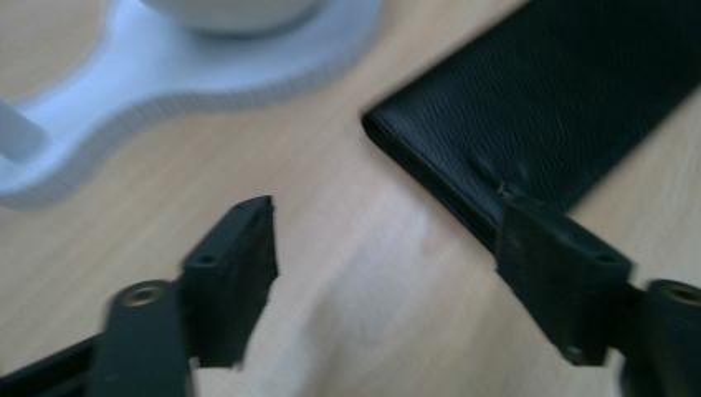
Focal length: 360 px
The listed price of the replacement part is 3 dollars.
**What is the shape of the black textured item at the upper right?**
The visible part of the item is flat and rectangular in outline.

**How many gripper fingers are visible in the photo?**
Two gripper fingers

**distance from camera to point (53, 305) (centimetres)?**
14.8 centimeters

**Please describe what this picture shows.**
The picture shows two dark gripper fingers above a light wood-grained surface, with a flat black textured item at the upper right and a partly visible pale object with a ridged edge at the upper left.

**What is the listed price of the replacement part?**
3 dollars

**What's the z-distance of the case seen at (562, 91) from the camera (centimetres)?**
16.2 centimeters

